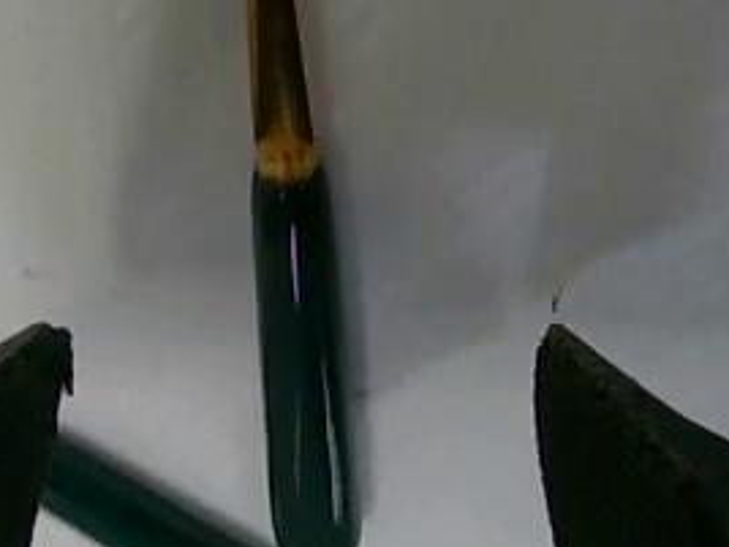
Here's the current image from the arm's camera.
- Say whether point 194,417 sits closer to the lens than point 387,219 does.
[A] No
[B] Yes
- [A]
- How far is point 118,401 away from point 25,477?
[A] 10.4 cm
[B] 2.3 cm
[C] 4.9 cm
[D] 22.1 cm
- [C]
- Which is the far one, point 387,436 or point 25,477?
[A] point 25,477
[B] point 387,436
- [B]
